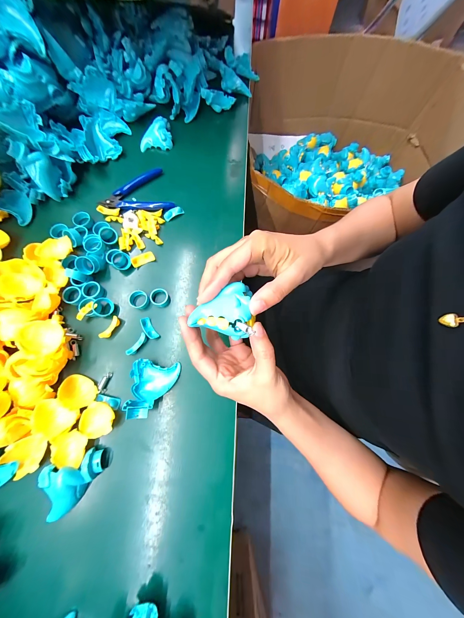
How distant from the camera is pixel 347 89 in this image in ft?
2.059

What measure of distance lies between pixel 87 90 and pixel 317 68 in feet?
2.005

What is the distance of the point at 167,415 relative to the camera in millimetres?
267

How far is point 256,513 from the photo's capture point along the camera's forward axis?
81.5cm

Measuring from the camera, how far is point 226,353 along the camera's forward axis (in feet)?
0.780

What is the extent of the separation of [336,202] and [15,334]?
665 millimetres

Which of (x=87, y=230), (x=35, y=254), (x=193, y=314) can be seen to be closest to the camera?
(x=193, y=314)

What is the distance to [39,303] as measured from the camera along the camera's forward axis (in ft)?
0.931

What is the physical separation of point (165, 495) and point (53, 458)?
0.136m

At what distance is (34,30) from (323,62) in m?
0.655

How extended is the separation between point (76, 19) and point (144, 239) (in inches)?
14.47

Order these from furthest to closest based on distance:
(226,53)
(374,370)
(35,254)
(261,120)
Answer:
1. (261,120)
2. (226,53)
3. (35,254)
4. (374,370)

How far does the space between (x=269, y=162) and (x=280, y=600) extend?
1.529 metres

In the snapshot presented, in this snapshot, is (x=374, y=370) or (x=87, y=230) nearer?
(x=374, y=370)

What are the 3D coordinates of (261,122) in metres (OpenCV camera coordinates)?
(0.097, -0.606, 0.671)

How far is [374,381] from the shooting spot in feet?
0.728

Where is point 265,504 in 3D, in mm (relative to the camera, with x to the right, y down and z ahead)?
(135, 788, 832)

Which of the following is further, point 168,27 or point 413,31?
point 413,31

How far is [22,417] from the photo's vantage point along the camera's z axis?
23.8 cm

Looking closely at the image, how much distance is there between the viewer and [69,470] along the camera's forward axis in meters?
0.229

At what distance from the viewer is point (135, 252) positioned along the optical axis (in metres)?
0.327

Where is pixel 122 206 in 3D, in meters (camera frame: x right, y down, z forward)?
(-0.179, -0.167, 0.336)

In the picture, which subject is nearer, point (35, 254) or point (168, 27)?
point (35, 254)
